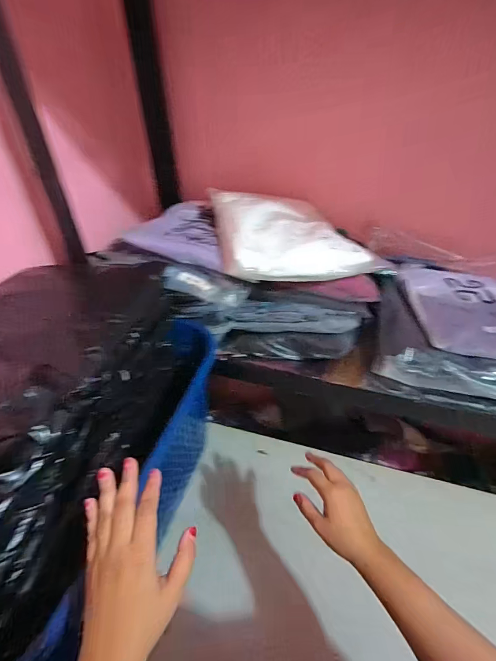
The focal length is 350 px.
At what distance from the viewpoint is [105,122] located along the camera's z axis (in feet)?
2.698

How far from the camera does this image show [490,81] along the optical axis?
1003mm

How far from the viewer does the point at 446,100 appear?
1110 mm

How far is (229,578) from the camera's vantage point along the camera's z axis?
0.600 m

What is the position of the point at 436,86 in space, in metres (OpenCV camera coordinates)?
(0.603, -0.784, 1.125)

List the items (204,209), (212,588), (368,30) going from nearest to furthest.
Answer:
(212,588) → (204,209) → (368,30)

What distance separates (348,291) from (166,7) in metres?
0.716

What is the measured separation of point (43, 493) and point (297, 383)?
1006 millimetres

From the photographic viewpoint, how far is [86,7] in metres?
0.681

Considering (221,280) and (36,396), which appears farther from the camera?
(221,280)

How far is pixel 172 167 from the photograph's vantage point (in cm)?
95.6

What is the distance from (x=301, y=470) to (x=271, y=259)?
357 mm

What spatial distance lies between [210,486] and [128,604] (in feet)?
1.554

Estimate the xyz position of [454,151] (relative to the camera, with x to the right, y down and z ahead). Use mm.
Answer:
(674, -585, 1145)

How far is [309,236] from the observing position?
2.261 feet

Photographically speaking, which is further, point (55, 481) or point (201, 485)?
point (201, 485)

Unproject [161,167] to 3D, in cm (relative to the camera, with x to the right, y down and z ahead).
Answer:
(-23.3, -43.8, 94.4)

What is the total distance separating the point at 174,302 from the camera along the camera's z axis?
2.303 ft

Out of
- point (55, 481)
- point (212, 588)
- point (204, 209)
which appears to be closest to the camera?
point (55, 481)

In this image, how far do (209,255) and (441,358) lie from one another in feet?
1.500

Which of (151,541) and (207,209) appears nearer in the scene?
(151,541)

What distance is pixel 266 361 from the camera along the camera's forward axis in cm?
76.8

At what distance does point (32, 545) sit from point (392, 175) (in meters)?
1.522
